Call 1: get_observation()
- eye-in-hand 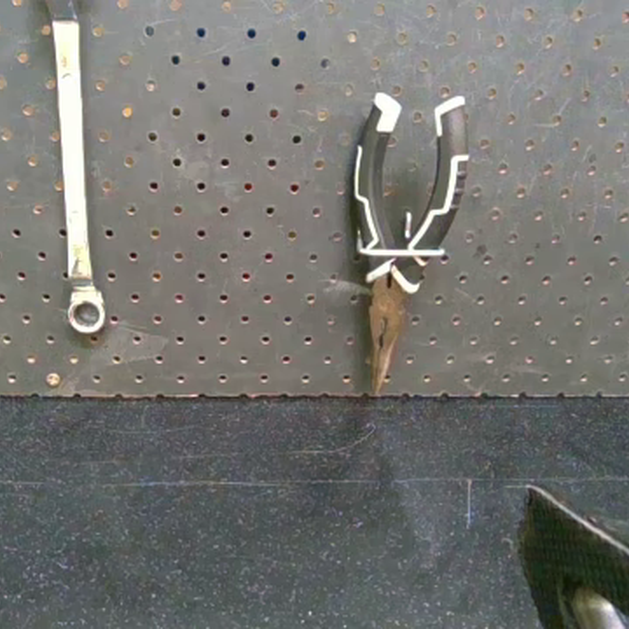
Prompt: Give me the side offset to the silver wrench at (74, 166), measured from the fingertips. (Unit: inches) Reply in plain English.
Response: 3.9in to the left to line up with the silver wrench at (74, 166).

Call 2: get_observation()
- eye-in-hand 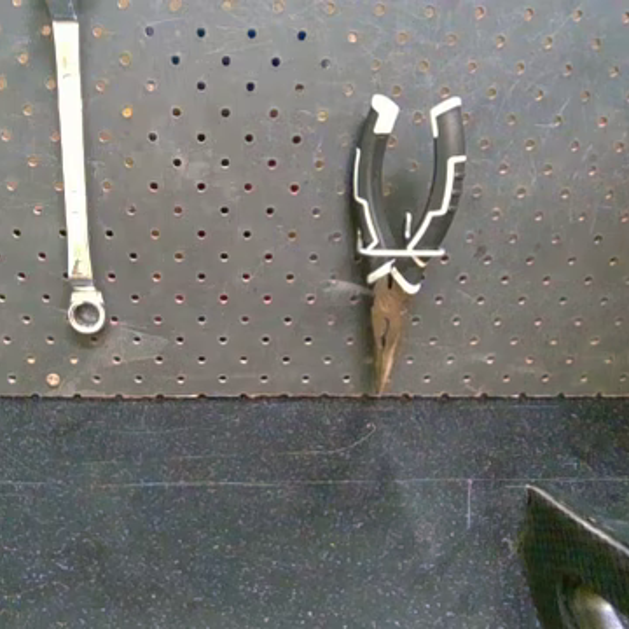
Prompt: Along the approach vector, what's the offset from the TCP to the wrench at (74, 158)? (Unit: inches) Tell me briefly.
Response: Roughly 8.9in ahead of the tips.

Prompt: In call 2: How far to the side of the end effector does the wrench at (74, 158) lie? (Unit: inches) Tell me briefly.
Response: Probably 3.9in to the left.

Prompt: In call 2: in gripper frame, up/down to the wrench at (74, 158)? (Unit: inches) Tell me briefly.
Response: Should be 0.6in up.

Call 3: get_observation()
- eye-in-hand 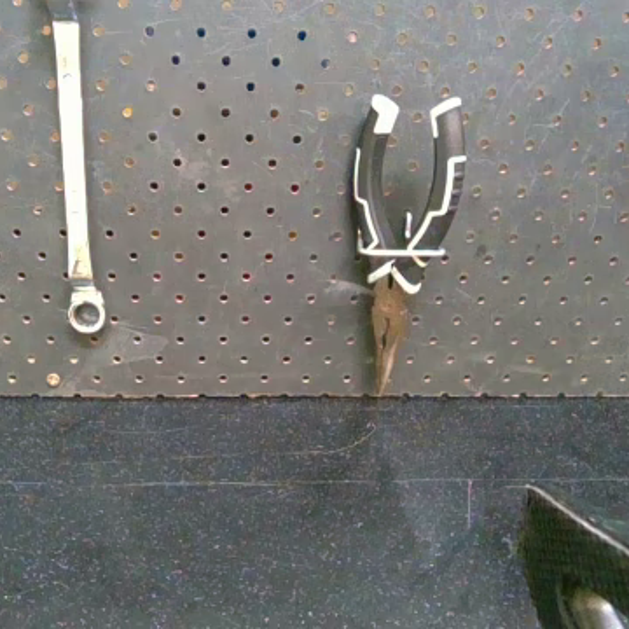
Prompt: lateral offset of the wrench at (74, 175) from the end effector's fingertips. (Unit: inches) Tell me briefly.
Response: Roughly 3.9in to the left.

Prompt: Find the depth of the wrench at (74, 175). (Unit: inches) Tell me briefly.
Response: 11.8in from the camera.

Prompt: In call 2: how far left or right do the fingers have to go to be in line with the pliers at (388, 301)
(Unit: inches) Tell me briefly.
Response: 3.0in to the right, approximately.

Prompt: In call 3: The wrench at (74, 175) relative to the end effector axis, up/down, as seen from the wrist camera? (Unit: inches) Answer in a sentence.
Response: The wrench at (74, 175) is 0.3in up.

